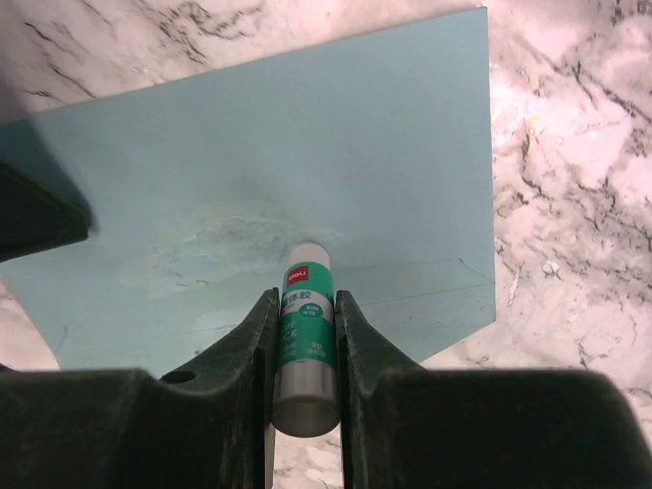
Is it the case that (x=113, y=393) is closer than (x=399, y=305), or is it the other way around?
(x=113, y=393)

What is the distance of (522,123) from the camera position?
150mm

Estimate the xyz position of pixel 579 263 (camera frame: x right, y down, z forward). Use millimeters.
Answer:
(112, 7, 177)

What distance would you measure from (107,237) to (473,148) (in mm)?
157

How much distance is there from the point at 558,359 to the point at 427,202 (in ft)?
0.38

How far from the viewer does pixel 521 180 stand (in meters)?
0.16

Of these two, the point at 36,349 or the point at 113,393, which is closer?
the point at 113,393

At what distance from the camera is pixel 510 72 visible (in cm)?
14.2

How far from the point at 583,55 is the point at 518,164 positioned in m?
0.04

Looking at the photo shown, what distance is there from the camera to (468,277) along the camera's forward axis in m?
0.18

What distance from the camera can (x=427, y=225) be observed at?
169 millimetres

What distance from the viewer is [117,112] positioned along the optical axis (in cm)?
14.8

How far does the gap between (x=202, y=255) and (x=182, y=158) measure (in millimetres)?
43

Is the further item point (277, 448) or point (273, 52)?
point (277, 448)

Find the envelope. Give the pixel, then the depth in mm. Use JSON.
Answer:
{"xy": [306, 132], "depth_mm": 152}

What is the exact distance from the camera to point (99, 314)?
19.1 centimetres

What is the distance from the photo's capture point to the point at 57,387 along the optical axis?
0.03 meters

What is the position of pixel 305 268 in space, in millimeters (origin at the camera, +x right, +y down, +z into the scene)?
(-9, 8, 148)
